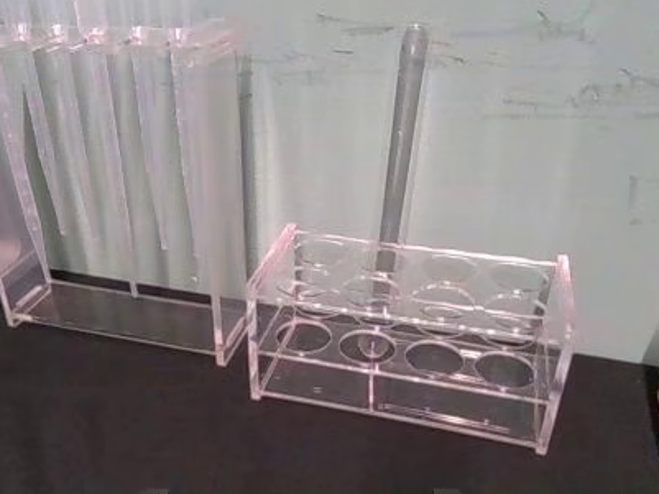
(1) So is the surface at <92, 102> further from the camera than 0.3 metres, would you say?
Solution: Yes
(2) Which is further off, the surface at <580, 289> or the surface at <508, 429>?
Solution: surface at <580, 289>
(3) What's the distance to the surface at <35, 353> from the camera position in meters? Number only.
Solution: 0.376
